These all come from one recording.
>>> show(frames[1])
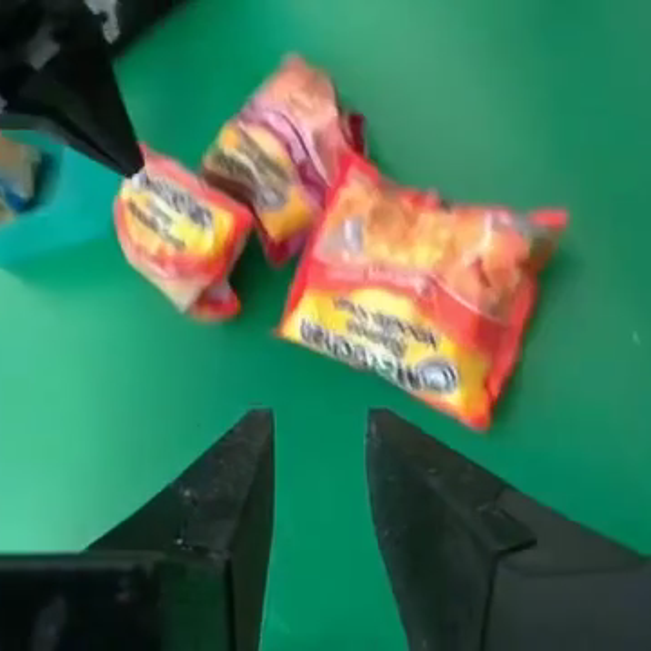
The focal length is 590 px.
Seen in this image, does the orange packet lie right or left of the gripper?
left
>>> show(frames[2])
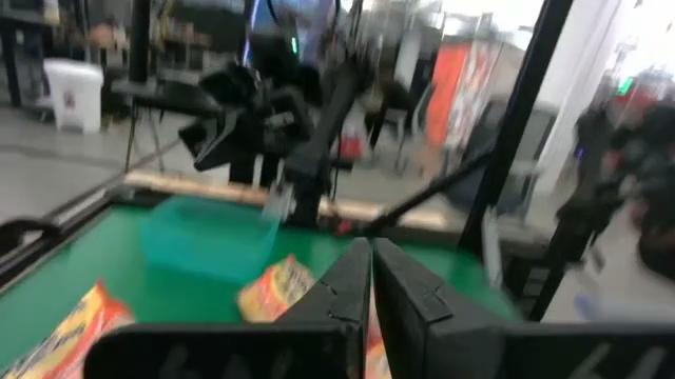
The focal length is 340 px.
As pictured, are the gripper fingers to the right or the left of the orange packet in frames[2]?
right
